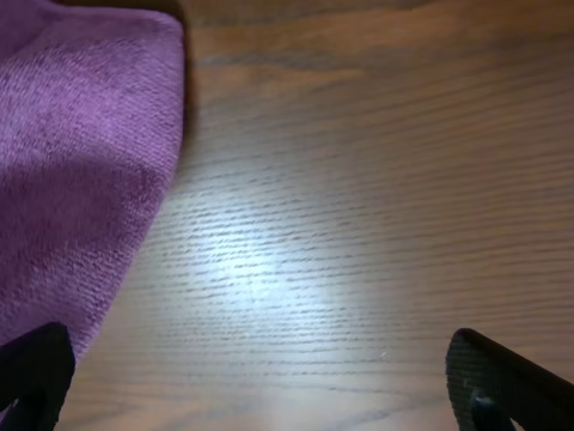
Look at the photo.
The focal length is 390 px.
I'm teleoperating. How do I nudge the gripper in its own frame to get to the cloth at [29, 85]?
91 mm left; 54 mm up; 88 mm forward.
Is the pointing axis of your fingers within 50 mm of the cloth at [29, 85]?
No.
